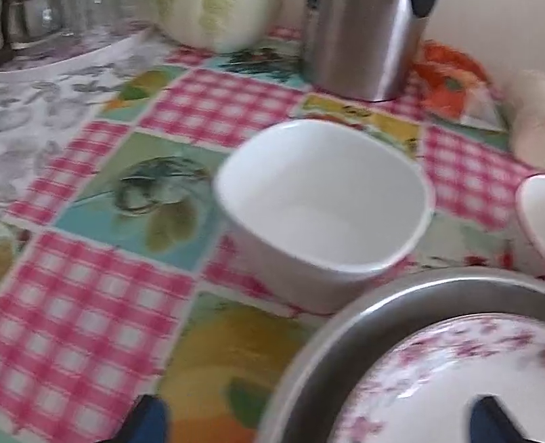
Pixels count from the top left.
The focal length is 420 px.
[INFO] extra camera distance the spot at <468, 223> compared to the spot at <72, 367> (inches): 4
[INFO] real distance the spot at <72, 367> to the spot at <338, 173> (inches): 8
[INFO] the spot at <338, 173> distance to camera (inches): 11
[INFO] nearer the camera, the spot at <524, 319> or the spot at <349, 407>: spot at <349, 407>
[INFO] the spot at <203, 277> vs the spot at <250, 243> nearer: spot at <250, 243>
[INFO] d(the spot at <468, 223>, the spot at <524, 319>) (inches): 5
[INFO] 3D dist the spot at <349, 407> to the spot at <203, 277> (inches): 5
